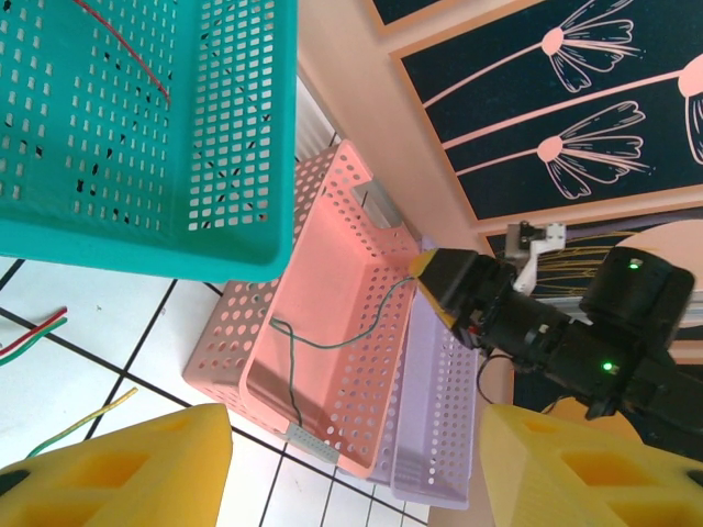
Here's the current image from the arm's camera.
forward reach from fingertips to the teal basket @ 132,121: 29.1 centimeters.
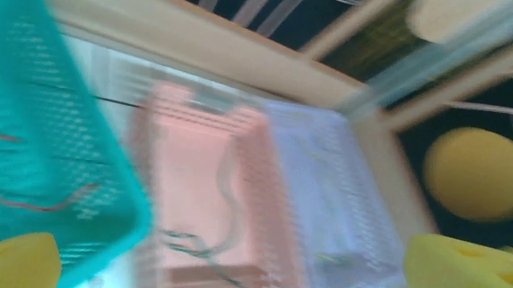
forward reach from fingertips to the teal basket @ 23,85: 32.5 centimeters.
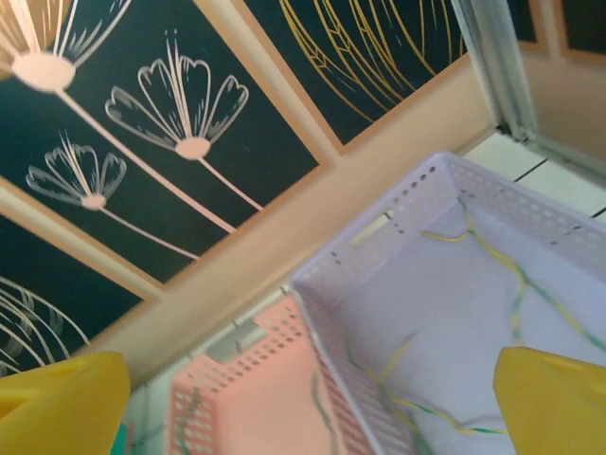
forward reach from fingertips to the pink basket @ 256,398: 27.2 centimeters.
